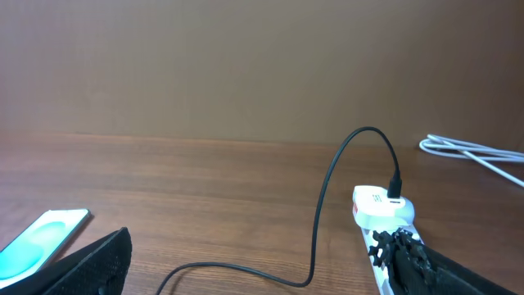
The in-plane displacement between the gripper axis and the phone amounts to 275 millimeters left and 175 millimeters down.
